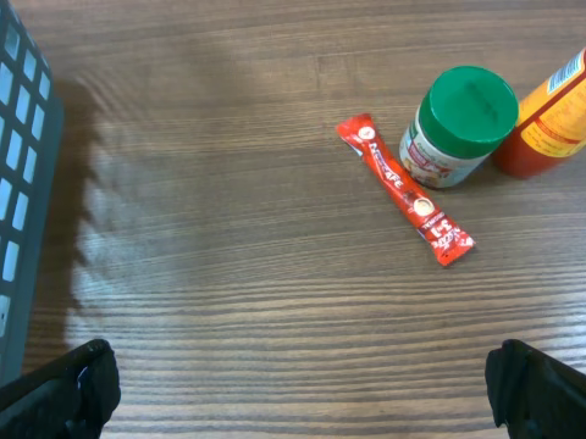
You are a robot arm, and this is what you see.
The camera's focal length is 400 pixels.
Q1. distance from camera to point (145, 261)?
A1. Depth: 13.0in.

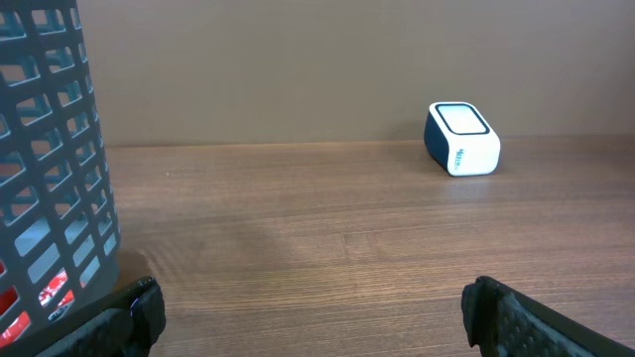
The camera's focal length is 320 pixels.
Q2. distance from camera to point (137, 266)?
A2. Depth: 13.5in.

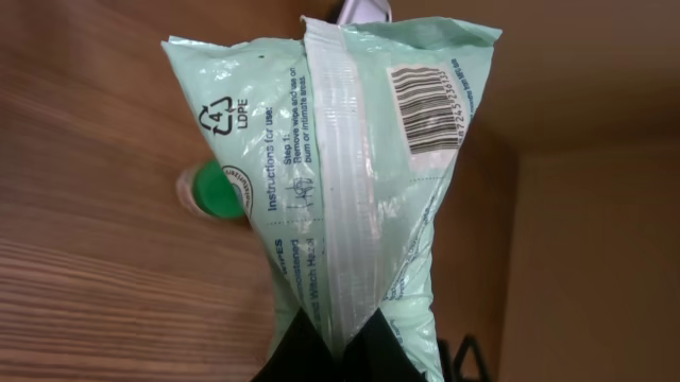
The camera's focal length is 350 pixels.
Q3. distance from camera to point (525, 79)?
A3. Depth: 27.6in.

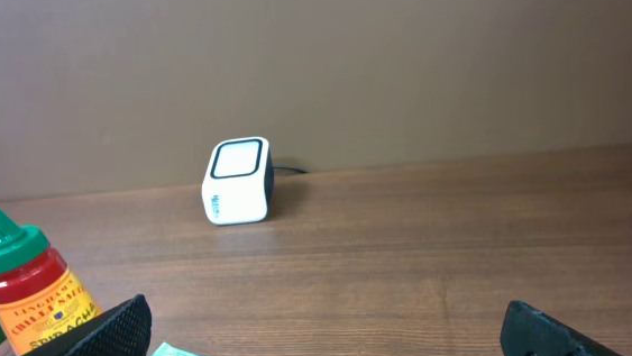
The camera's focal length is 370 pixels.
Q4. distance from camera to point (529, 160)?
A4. Depth: 22.3in.

